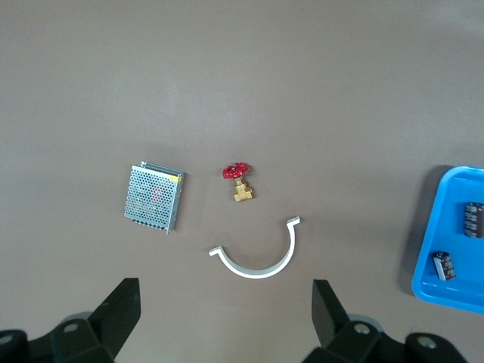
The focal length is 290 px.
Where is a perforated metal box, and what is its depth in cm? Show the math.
Position in the image: (155, 184)
Endpoints: (147, 225), (159, 166)
Size in pixels = sqrt((159 - 147)**2 + (225 - 166)**2) = 60 px
True size ~ 12.5 cm
Depth = focal length * true size / size in pixels = 290 * 12.5 / 60 = 60.4 cm
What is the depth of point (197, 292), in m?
0.649
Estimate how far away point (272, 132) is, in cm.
57.8
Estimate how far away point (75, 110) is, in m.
0.628
